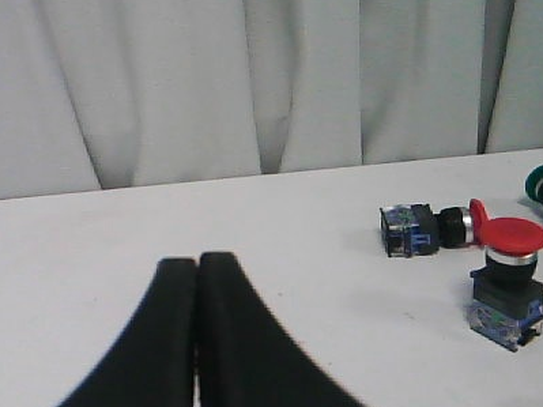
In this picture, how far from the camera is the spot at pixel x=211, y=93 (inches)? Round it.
Approximately 24 in
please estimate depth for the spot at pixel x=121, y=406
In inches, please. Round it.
Approximately 3 in
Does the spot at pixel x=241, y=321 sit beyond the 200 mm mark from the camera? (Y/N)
N
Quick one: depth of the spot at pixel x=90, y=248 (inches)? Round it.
Approximately 21 in
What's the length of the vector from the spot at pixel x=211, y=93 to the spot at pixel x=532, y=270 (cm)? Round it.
Approximately 31 cm
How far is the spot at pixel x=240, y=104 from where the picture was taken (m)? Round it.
Approximately 0.61 m
